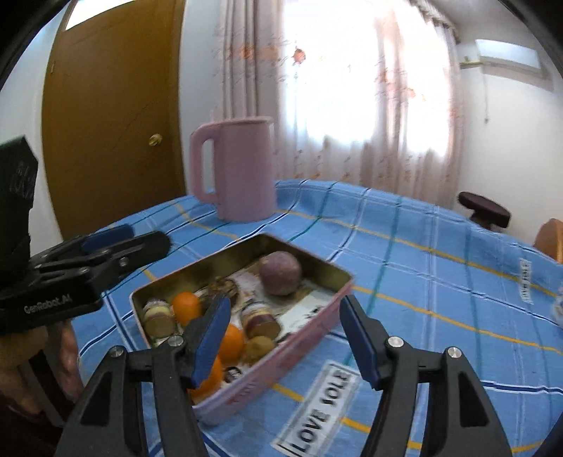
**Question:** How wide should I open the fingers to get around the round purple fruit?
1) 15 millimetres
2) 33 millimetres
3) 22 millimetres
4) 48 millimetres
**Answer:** 4)

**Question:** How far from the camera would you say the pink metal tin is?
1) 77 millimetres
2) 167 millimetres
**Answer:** 2)

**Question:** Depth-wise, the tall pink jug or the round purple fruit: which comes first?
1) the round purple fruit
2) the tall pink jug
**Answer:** 1)

